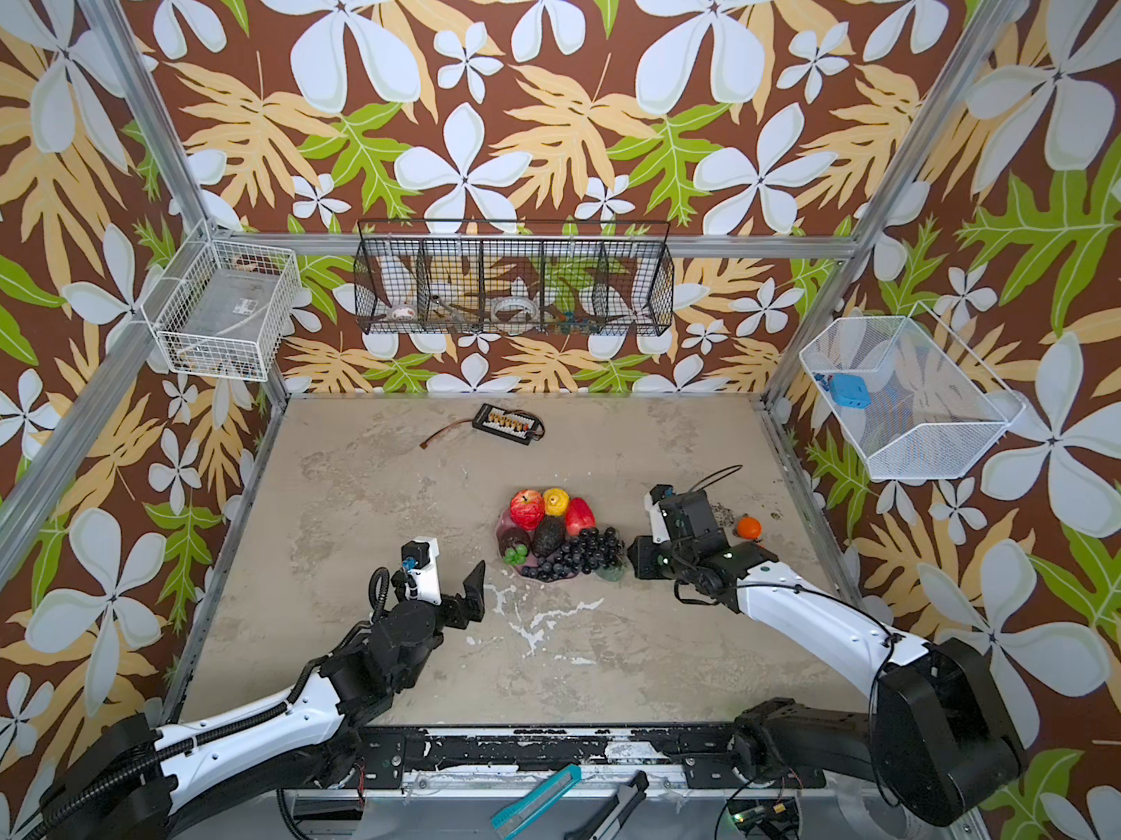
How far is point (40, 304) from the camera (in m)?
0.60
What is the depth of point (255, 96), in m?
0.77
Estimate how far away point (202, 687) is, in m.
0.84
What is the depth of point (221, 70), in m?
0.74
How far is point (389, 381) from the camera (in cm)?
123.8
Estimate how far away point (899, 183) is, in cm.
84.7
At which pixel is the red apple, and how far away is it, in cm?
(526, 509), 94.3 cm
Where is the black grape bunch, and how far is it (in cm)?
(560, 565), 90.5 cm
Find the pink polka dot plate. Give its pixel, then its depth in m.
(516, 567), 0.926 m
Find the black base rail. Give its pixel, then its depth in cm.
(375, 757), 75.3 cm
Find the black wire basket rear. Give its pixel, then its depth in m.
(485, 278), 0.985 m
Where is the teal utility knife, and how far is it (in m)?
(527, 806), 0.714 m
